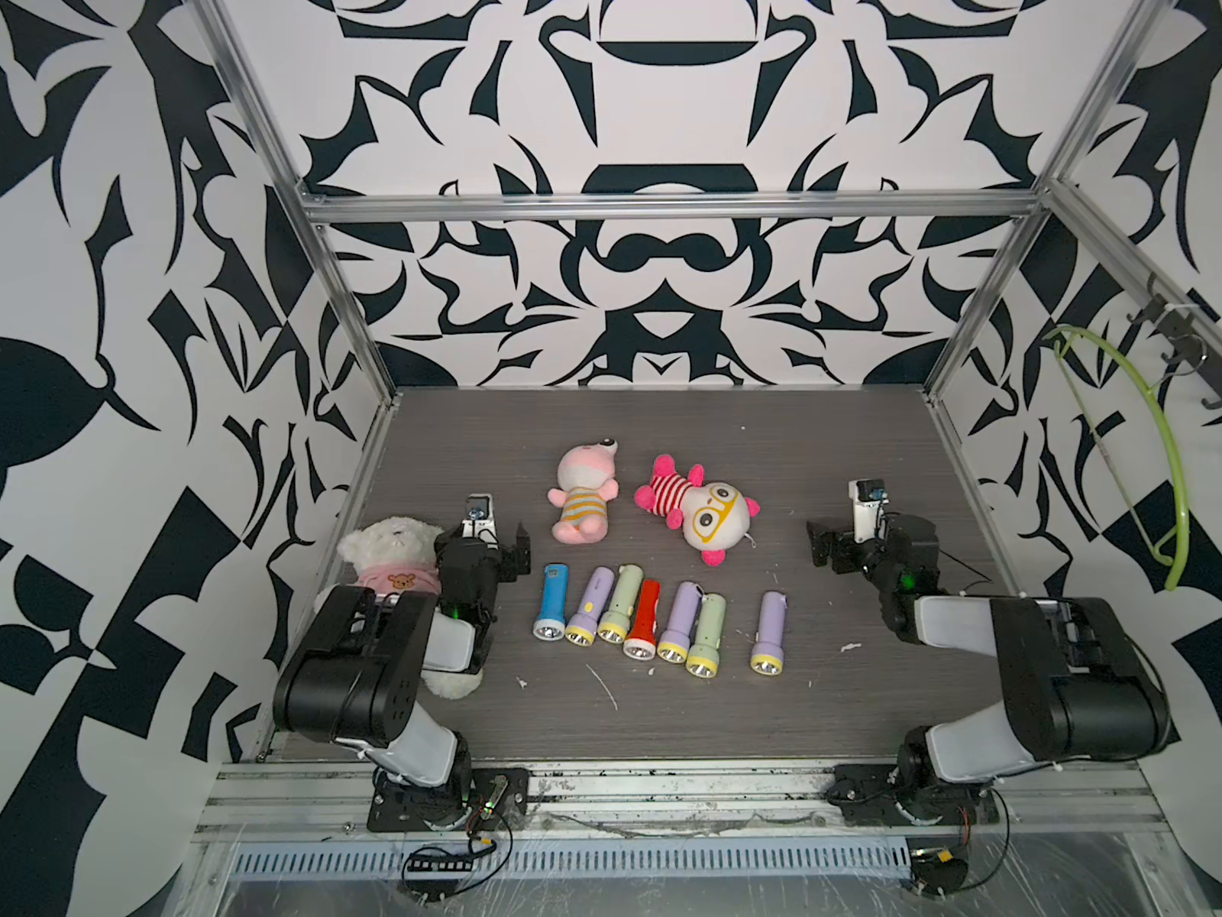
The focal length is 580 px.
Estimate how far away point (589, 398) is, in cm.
125.1
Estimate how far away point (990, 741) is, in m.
0.561
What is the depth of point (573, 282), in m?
1.075
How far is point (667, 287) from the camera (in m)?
1.088
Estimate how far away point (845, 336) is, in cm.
117.7
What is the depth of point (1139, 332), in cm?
77.5
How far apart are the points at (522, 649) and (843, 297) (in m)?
0.854
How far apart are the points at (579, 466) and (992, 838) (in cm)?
76.7
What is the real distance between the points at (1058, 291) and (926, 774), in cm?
73.7
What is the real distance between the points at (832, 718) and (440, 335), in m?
0.974
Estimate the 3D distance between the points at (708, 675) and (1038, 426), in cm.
67.9
